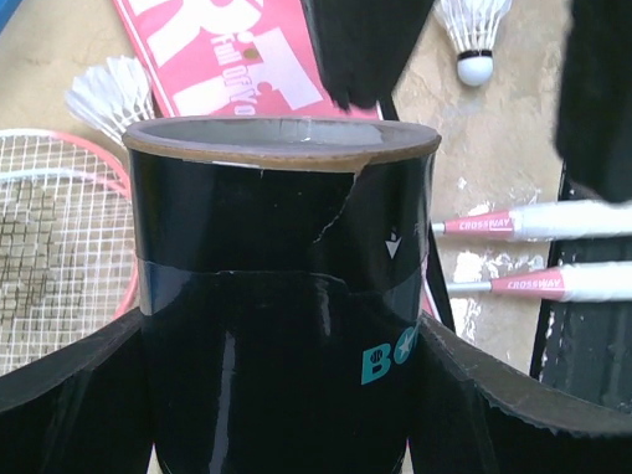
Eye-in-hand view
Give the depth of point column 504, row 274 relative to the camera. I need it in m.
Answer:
0.346 metres.
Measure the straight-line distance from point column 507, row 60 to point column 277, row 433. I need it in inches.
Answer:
15.3 inches.
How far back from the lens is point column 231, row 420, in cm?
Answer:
9.4 centimetres.
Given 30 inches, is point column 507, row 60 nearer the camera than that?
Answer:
Yes.
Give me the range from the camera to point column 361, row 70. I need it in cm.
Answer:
8.2 centimetres.
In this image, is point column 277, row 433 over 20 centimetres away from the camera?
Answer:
No.
